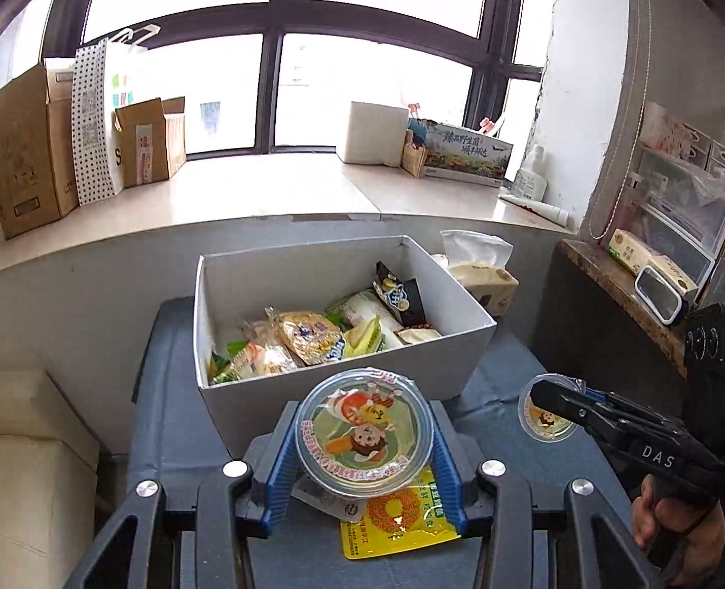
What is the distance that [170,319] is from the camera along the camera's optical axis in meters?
0.417

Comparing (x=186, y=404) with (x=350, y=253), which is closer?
(x=186, y=404)

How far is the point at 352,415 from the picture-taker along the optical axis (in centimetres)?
10.1

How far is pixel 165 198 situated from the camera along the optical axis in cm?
49.3

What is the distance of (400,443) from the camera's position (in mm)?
96

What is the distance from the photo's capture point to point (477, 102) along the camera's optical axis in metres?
0.912

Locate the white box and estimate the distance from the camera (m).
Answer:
(261, 412), 0.234 m

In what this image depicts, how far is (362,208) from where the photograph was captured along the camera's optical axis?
1.646ft

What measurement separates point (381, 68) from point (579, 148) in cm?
64.0

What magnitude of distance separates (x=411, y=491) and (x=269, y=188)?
536 mm

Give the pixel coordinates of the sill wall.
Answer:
[92,292]

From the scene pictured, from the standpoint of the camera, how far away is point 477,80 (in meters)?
0.873

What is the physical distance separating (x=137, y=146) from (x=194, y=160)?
0.827ft

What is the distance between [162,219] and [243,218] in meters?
0.140

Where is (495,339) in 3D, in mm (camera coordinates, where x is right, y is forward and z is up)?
(215, 469, -70)

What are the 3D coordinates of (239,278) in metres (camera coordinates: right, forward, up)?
(-0.157, 0.378, 0.023)

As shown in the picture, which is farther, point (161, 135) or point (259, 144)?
point (259, 144)

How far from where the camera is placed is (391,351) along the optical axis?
0.828 ft
